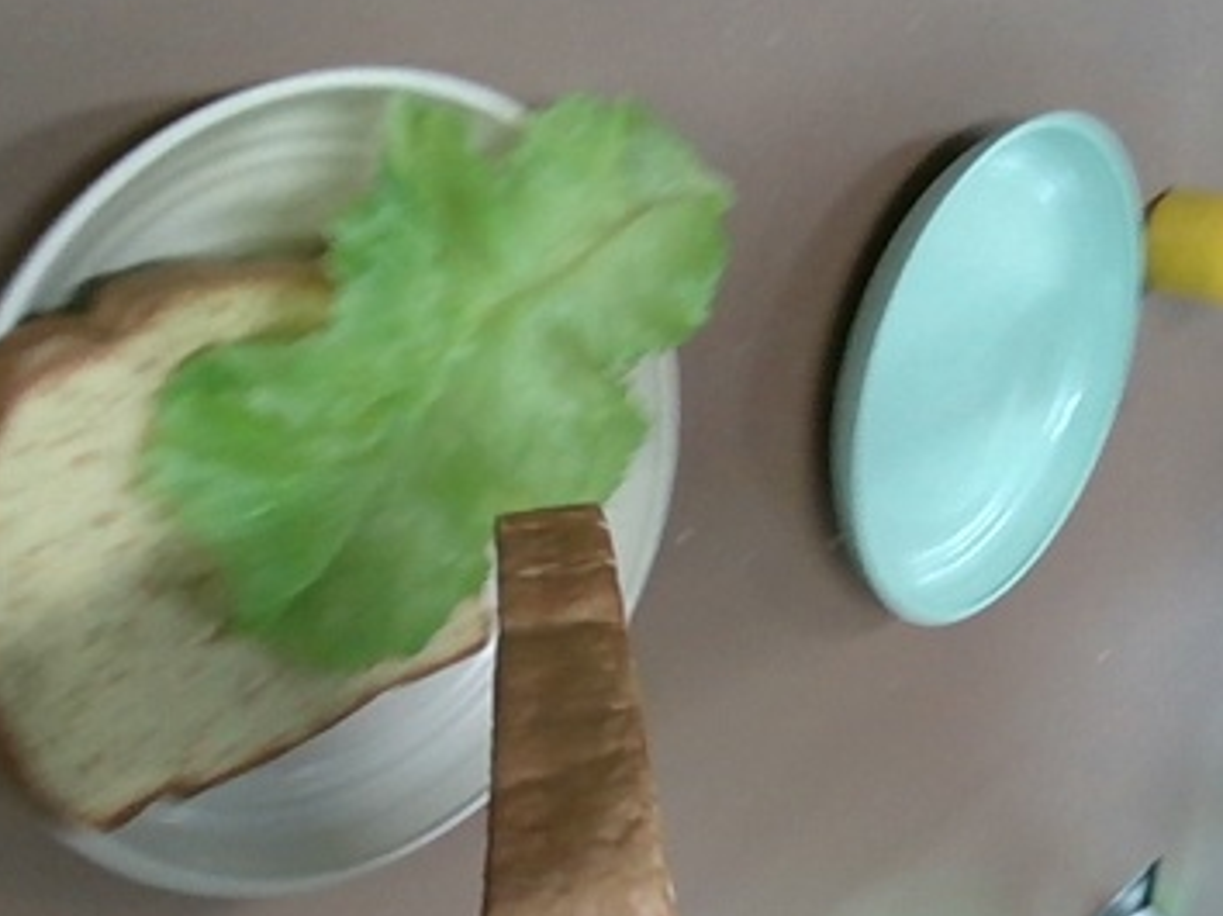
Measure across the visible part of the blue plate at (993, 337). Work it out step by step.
Actual span ≈ 19.6 cm
Edge pixels: (922, 619), (1048, 116)
Span in the image = √((1048 - 922)² + (619 - 116)²) = 519 px
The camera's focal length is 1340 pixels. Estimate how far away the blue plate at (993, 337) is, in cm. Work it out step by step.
Depth = focal length · actual span / span in the image = 1340 · 19.6 / 519 = 50.6 cm
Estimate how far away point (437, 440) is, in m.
0.309
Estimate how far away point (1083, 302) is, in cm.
57.1
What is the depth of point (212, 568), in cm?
27.7
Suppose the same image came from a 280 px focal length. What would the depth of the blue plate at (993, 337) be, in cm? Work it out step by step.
Depth = focal length · actual span / span in the image = 280 · 19.6 / 519 = 10.6 cm
